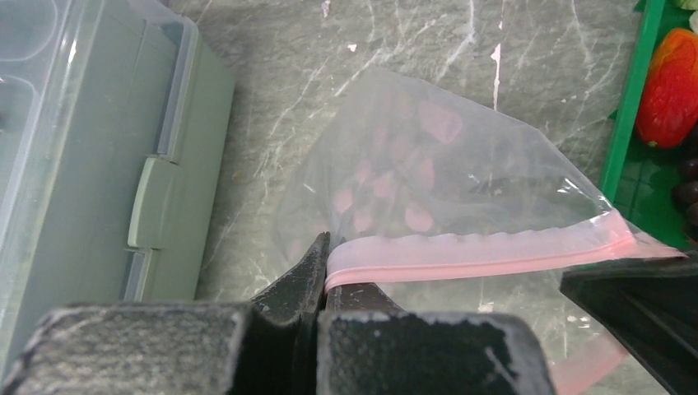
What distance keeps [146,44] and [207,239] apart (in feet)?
0.789

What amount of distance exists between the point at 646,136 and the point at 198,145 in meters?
0.464

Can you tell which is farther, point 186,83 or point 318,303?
point 186,83

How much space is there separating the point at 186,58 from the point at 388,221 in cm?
29.0

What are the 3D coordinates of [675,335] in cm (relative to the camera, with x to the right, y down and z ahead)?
(13.6, 5.6, 14.6)

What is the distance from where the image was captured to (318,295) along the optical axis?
0.086m

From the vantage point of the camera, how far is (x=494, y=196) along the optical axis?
387 mm

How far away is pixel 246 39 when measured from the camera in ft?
1.684

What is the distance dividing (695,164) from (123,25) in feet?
1.767

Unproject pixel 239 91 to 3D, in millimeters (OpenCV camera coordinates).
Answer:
(-152, -152, 499)

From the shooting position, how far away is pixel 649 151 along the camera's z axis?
34.9 centimetres

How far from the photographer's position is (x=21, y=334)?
0.283m

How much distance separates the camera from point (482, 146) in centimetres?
39.9

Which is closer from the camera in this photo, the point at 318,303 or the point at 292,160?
the point at 318,303

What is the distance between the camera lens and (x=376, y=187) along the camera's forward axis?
0.424 meters

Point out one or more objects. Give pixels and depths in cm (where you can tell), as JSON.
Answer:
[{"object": "green tray", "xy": [629, 108], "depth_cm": 30.8}, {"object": "zipper", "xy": [477, 251]}, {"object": "zip-top bag", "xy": [429, 164], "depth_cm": 41.3}]

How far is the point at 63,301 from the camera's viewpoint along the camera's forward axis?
12.12 inches
